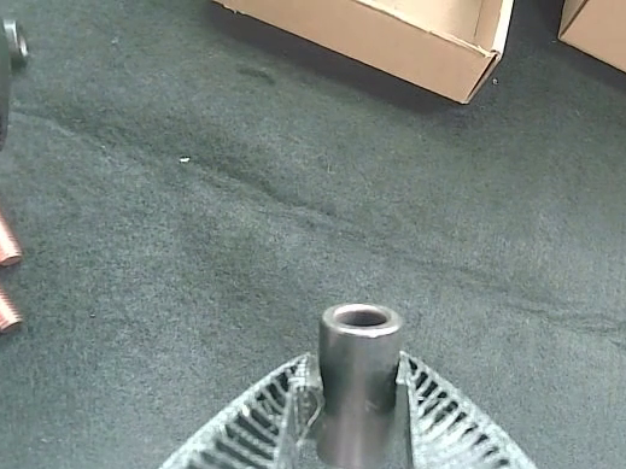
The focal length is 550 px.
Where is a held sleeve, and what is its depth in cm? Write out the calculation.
Pixel: (360, 404)
Opposite edges: (323, 387), (395, 390)
Apparent size = √((395 − 323)² + (390 − 387)²) = 72 px
Actual size ≈ 1.6 cm
Distance from the camera = focal length × actual size ÷ apparent size = 550 × 1.6 ÷ 72 = 12.2 cm
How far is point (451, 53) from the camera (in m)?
0.276
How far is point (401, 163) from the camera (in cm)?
28.9
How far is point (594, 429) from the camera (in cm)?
25.8
